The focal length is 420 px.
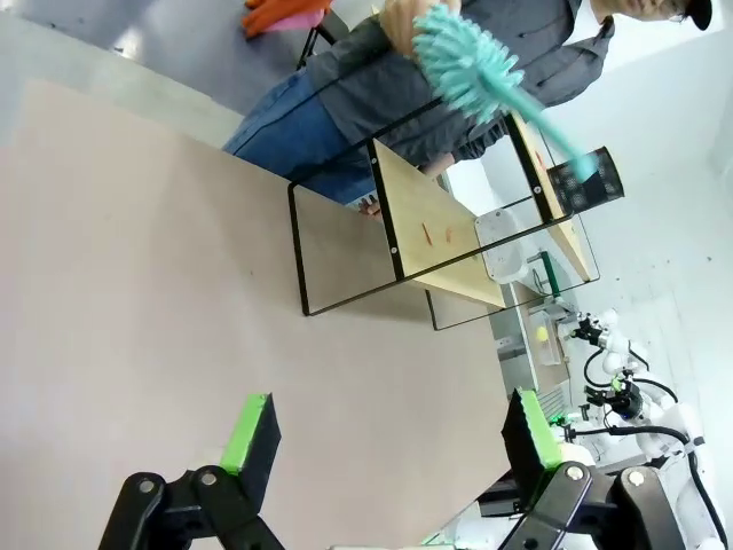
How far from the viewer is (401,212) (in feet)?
1.73

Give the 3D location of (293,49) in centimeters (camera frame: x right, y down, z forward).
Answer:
(-51.6, -162.4, 258.1)

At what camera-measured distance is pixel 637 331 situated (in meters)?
2.98

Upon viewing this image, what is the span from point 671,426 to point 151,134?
1.29 m

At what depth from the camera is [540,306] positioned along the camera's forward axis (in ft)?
7.28

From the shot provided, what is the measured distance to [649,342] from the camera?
9.525ft

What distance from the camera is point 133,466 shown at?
1.003 feet

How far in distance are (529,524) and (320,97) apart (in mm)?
871

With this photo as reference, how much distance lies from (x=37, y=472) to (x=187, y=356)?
198mm

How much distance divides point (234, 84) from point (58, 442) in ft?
6.90

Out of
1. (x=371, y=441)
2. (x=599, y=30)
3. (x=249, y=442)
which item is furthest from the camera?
(x=599, y=30)

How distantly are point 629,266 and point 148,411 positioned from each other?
368.8 cm

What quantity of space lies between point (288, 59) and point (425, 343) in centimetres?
238.5

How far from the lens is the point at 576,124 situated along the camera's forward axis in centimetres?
247.2

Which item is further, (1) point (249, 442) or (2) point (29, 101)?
(2) point (29, 101)

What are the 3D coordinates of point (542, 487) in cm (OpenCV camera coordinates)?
(4.7, 5.5, 9.5)

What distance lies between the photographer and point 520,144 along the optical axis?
0.41 meters

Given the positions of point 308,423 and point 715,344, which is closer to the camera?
point 308,423

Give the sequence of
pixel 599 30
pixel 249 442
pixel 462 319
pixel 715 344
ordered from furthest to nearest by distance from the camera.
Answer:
1. pixel 715 344
2. pixel 462 319
3. pixel 599 30
4. pixel 249 442

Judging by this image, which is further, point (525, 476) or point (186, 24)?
point (186, 24)

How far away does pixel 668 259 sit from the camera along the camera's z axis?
2871 millimetres

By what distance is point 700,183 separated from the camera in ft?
8.83

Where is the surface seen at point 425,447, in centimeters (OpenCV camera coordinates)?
(10.4, 29.7, 70.0)
